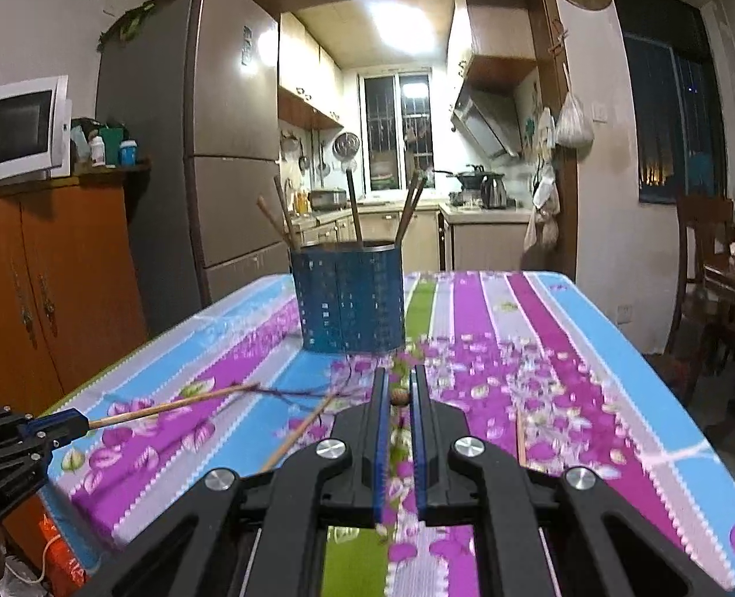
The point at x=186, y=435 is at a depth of 0.32 meters.
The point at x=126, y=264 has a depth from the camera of 0.97 meters.
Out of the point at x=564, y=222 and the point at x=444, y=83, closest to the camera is the point at x=564, y=222.
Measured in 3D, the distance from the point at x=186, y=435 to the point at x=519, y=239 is 1.79 meters.
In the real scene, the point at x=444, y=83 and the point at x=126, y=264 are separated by 3.49 meters, point to point.
